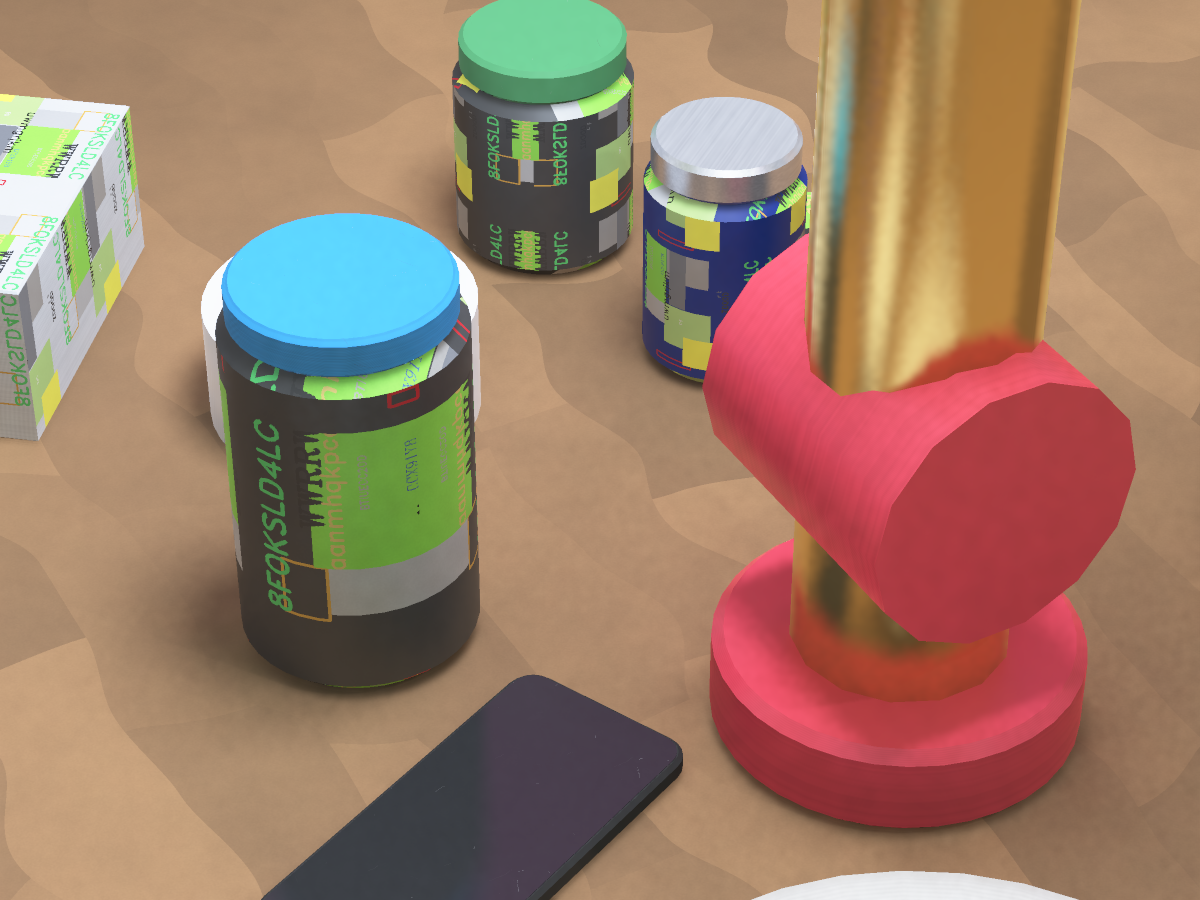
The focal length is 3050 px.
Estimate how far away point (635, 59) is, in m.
1.402
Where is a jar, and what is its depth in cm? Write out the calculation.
Location: (543, 134)
Edge pixels: (454, 137), (632, 137)
Size in pixels = 632 - 454 = 178 px
Real size ≈ 7.2 cm
Depth = focal length · real size / size in pixels = 3050 · 7.2 / 178 = 123.4 cm
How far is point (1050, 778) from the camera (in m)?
1.013
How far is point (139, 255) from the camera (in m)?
1.271
